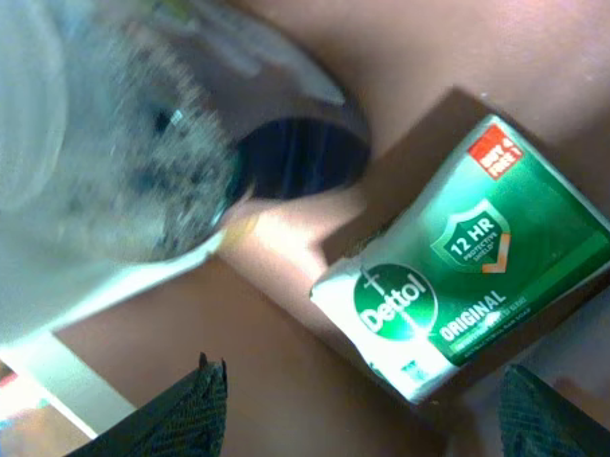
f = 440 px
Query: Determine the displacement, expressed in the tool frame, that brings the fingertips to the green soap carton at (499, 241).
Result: 1.5 in right; 0.8 in up; 1.6 in forward
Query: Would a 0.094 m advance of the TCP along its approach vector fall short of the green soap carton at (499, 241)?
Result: no
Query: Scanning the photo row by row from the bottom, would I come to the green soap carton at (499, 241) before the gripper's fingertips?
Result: no
